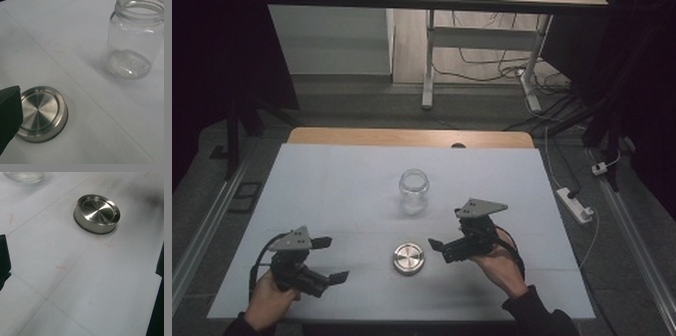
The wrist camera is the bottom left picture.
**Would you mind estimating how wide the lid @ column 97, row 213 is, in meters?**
0.07 m.

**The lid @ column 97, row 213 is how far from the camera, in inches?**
9 in.

